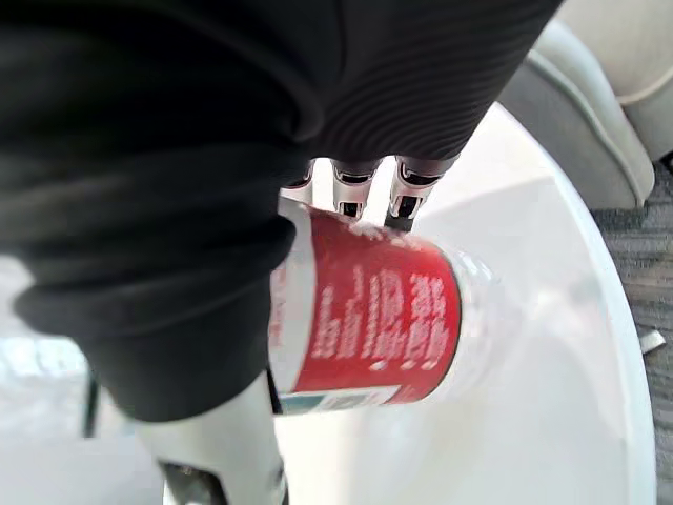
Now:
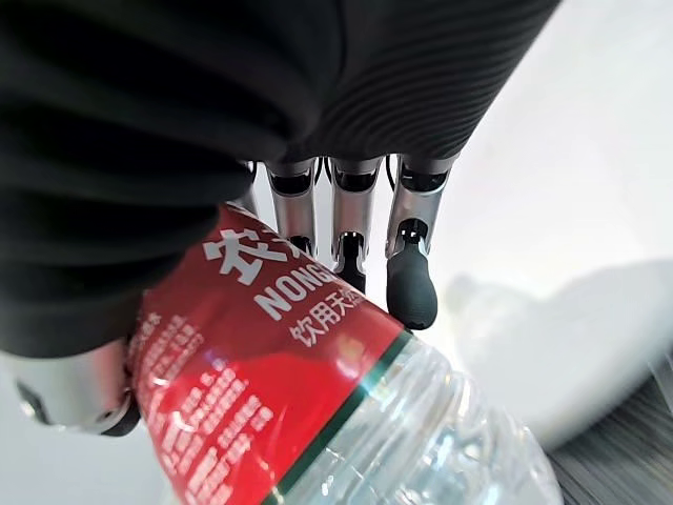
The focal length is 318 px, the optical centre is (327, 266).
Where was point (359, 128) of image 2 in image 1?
on the gripper
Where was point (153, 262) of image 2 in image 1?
on the gripper
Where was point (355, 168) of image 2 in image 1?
on the gripper
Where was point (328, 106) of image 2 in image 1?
on the gripper
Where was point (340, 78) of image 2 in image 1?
on the gripper
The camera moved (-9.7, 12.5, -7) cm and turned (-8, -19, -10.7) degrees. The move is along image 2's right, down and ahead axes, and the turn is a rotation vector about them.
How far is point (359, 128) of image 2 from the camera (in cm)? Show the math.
Match in image 1: it moves with the camera, so can't triangulate
Estimated depth ≈ 6.9 cm
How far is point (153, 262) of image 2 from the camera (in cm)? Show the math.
Match in image 1: it moves with the camera, so can't triangulate
Estimated depth ≈ 6.2 cm
